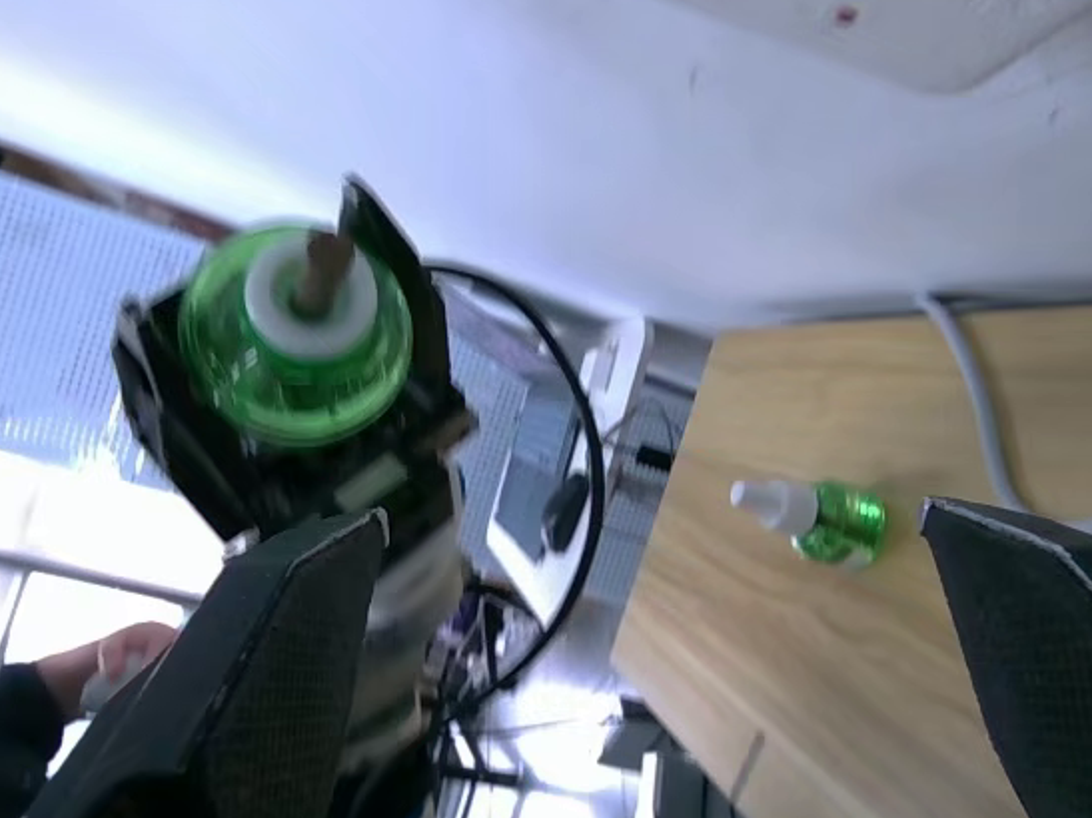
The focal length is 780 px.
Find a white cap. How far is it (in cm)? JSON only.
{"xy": [767, 501], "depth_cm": 41.1}
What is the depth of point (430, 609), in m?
0.240
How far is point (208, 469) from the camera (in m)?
0.169
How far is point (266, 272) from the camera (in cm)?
15.4
